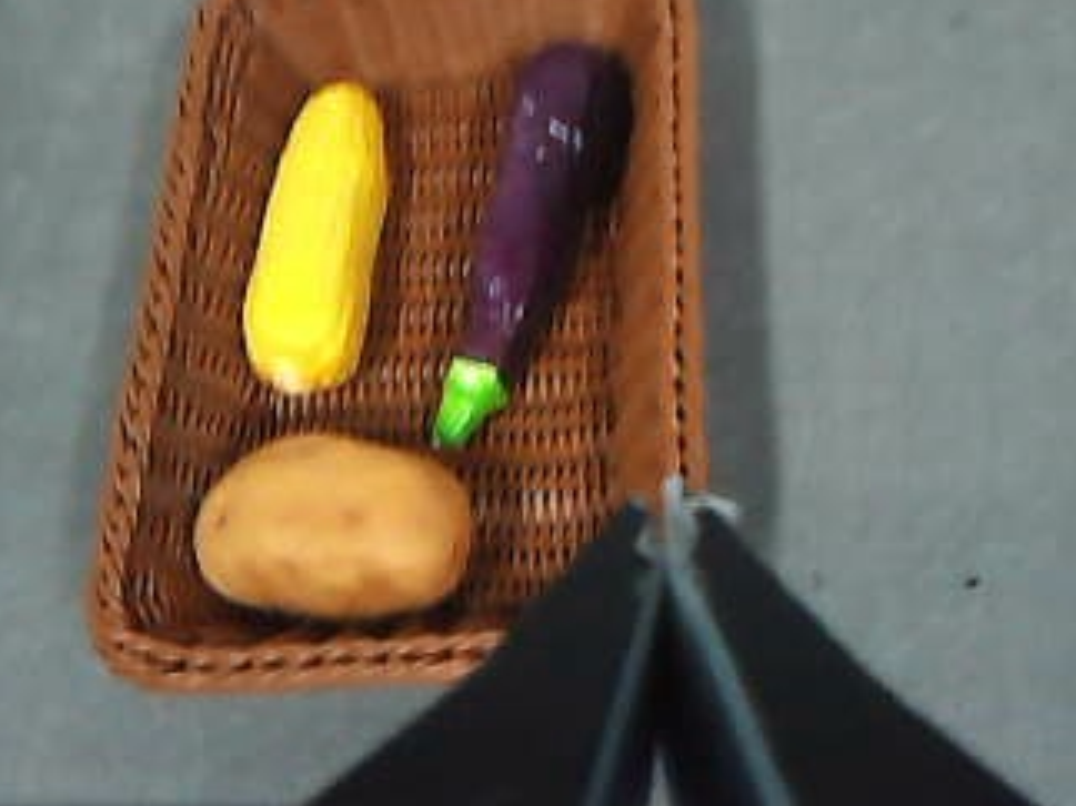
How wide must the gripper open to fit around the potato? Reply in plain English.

Looks like 5.7 cm.

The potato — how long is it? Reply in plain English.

8.5 cm.

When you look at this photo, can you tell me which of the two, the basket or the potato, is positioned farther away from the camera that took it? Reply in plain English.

The farther one is the basket.

